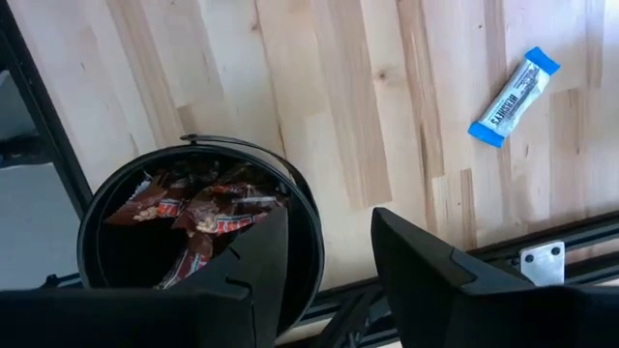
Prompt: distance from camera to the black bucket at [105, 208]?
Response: Depth: 187 mm.

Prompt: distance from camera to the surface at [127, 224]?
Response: Depth: 207 mm.

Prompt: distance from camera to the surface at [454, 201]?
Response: Depth: 330 mm.

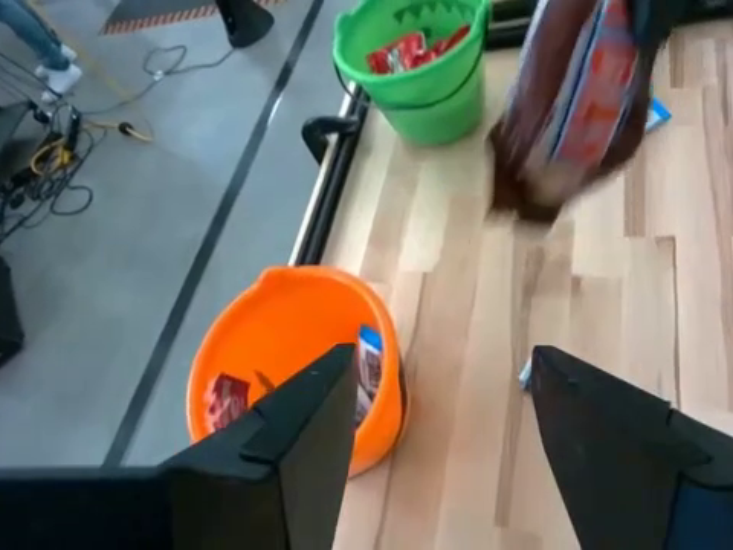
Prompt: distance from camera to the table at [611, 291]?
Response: Depth: 430 mm.

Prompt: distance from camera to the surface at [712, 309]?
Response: Depth: 390 mm.

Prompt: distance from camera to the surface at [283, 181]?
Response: Depth: 1979 mm.

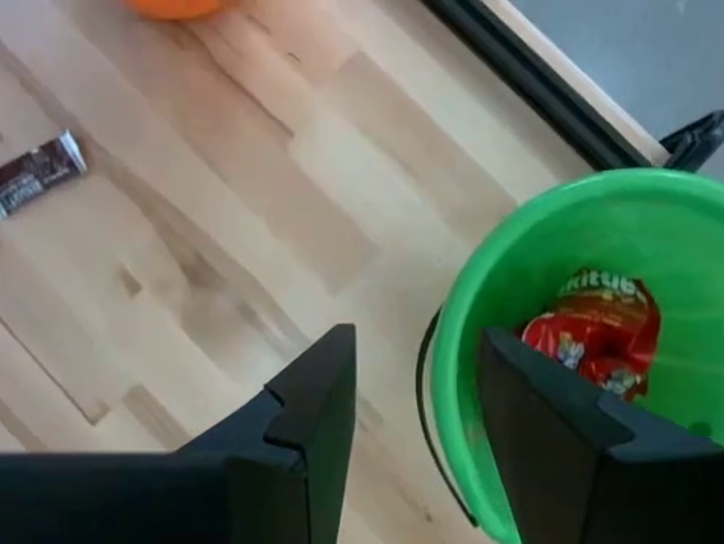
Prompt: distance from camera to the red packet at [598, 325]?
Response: Depth: 254 mm.

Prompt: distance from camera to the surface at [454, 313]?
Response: Depth: 191 mm.

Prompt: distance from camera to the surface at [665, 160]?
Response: Depth: 306 mm.

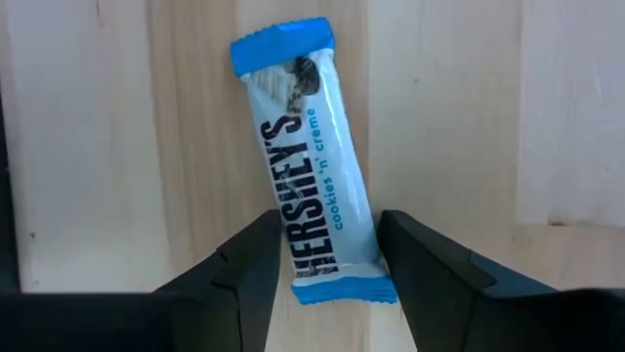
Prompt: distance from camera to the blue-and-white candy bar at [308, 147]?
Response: Depth: 97 mm.

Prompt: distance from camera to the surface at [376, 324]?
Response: Depth: 110 mm.

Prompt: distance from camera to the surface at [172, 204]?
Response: Depth: 116 mm.

